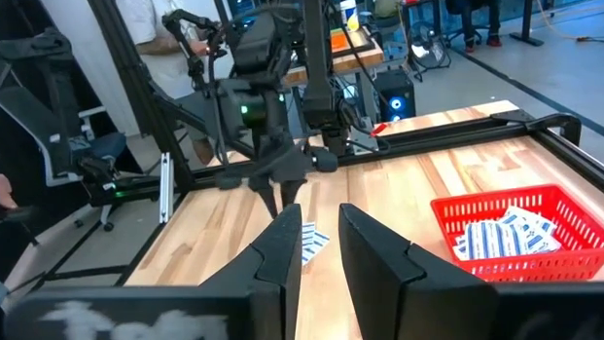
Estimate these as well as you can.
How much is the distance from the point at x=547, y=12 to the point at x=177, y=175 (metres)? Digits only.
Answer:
5.9
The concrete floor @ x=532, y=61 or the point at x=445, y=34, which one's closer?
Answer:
concrete floor @ x=532, y=61
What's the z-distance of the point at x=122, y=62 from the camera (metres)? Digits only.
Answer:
0.6
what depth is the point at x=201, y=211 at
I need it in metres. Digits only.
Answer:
0.7
